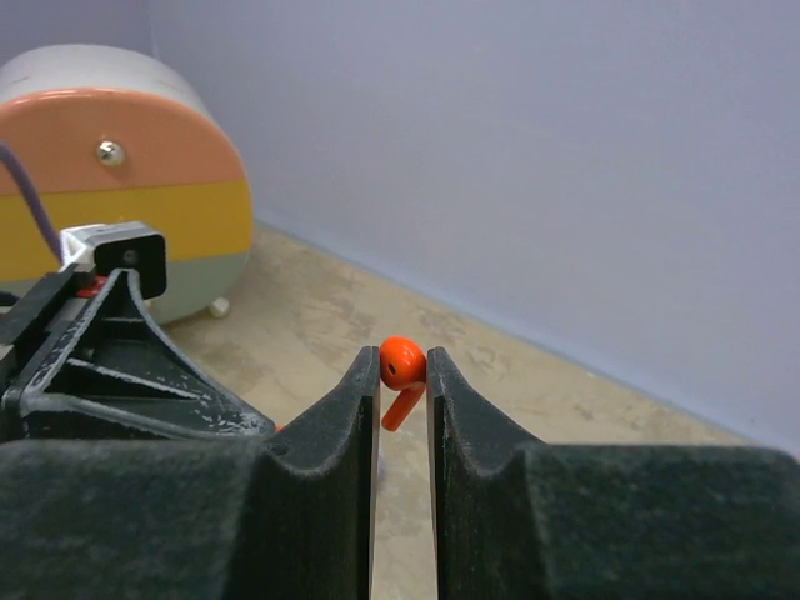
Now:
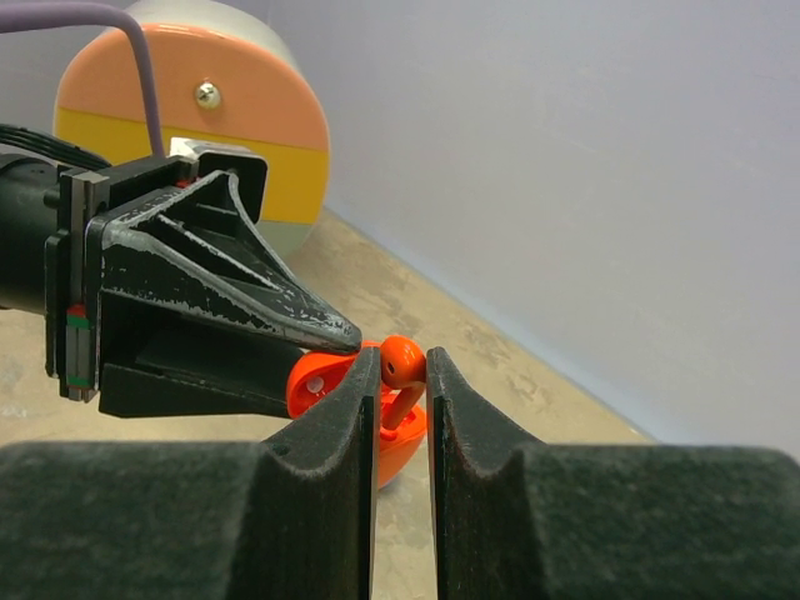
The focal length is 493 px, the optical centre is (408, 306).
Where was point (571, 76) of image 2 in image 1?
[466, 56]
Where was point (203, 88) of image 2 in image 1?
[103, 147]
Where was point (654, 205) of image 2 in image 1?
[566, 166]
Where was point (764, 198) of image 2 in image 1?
[661, 143]
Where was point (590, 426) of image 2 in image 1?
[550, 381]
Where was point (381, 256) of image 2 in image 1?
[324, 260]
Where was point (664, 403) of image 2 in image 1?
[612, 343]
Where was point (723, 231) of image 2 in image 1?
[632, 179]
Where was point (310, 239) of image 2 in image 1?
[250, 258]
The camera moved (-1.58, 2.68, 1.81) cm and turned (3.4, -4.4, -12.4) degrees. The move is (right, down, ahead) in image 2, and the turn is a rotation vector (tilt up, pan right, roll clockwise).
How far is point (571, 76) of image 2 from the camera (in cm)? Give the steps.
Match in image 1: (466, 56)
Lens distortion: small
With the camera's turn undone = (466, 56) rotated by (-3.4, 4.4, 12.4) degrees = (551, 110)
Parallax in y = 110 − 76 = 34 px
Pixels from centre = 110 − 306 = -196 px
Depth = (focal length × move down − pixels from centre × move ahead) / parallax = (493 × 2.68 − (-196) × 1.81) / 34 = (1321.24 − (-354.76)) / 34 = 1676 / 34 = 49.3 cm
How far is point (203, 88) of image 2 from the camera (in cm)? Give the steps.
Match in image 1: (103, 147)
Lens distortion: small
With the camera's turn undone = (103, 147) rotated by (-3.4, 4.4, 12.4) degrees = (193, 130)
Parallax in y = 130 − 88 = 42 px
Pixels from centre = 130 − 306 = -176 px
Depth = (focal length × move down − pixels from centre × move ahead) / parallax = (493 × 2.68 − (-176) × 1.81) / 42 = (1321.24 − (-318.56)) / 42 = 1639.8 / 42 = 39.0 cm
